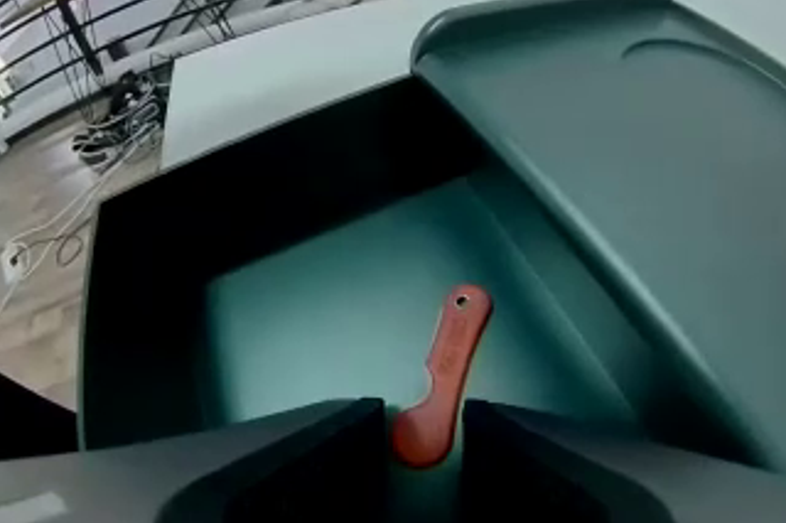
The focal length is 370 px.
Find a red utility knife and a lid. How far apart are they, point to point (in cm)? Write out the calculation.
Red utility knife: at (440, 374), depth ≈ 11.5 cm
Lid: at (750, 268), depth ≈ 6.7 cm
Difference across the image ≈ 7.8 cm
Depth difference = 11.5 - 6.7 = 4.8 cm
Straight-line distance = √(difference across the image² + depth difference²) = √(7.8² + 4.8²) = 9.2 cm
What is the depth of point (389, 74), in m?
0.236
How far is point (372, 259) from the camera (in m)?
0.143
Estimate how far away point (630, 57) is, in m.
0.116
